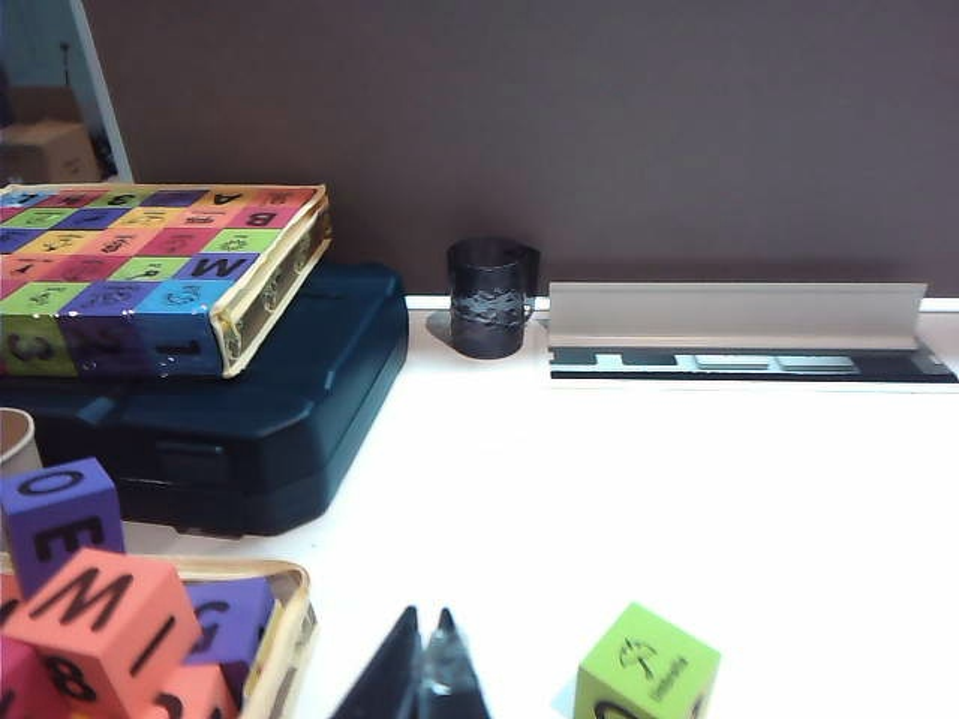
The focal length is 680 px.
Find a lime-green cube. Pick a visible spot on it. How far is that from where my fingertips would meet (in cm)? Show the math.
Where the fingertips would meet: pixel (425, 633), depth ≈ 9.5 cm
Lime-green cube: pixel (645, 665), depth ≈ 32.9 cm
Ahead = object depth - fingertip depth = 32.9 - 9.5 = 23.4 cm
Right of the fingertips ≈ 8.3 cm
Down from the fingertips ≈ 10.9 cm
Total distance = sqrt(ahead^2 + right^2 + down^2) = sqrt(23.4^2 + 8.3^2 + 10.9^2) = 27.1 cm
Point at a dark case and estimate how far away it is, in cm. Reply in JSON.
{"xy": [240, 406], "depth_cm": 45.4}
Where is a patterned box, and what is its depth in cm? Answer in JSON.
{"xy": [167, 271], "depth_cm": 50.8}
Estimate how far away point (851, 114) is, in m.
0.614
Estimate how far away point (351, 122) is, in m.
0.636
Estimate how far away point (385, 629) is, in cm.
40.8
